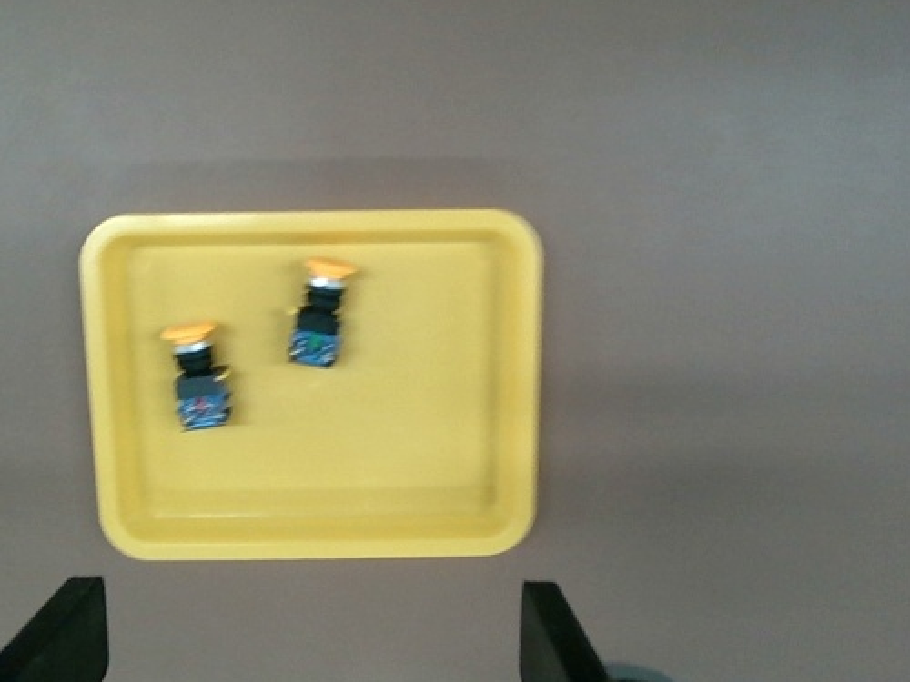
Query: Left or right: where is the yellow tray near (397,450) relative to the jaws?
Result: right
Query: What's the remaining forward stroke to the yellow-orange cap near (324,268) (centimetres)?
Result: 37.2
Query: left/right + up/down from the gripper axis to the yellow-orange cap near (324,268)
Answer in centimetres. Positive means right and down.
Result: (-1.8, -7.3)
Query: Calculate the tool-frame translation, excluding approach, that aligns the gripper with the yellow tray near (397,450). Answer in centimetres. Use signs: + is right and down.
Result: (3.7, 7.0)
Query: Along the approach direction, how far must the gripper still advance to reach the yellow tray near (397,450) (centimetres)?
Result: 38.8
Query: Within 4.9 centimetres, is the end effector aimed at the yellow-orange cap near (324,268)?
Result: no
